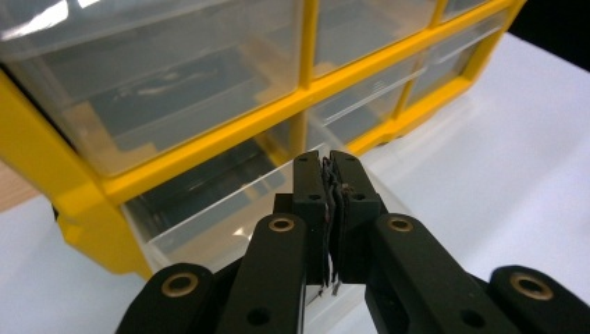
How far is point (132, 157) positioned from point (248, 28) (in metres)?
0.078

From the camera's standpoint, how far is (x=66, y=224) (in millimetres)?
133

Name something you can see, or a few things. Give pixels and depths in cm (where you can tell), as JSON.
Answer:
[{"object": "drawer", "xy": [209, 215]}, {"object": "cabinet", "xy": [209, 152], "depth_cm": 16.1}]

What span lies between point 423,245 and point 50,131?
12.3cm

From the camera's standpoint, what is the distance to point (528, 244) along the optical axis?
25.8cm

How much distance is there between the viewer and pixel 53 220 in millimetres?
255

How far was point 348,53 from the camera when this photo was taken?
0.186 metres

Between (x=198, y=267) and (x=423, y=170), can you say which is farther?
(x=423, y=170)

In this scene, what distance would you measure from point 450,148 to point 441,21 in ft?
0.449

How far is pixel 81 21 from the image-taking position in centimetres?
8.3

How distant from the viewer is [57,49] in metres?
0.085

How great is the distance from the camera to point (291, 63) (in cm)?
16.1

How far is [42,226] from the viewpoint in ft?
0.823

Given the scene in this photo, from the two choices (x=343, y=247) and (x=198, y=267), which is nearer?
(x=198, y=267)

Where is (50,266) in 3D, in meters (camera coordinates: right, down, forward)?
(-0.189, 0.077, 0.232)

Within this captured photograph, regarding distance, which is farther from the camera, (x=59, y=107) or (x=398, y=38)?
(x=398, y=38)

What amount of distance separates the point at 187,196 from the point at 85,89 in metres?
0.162

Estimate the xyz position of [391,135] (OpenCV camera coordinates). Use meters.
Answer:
(0.097, -0.032, 0.302)
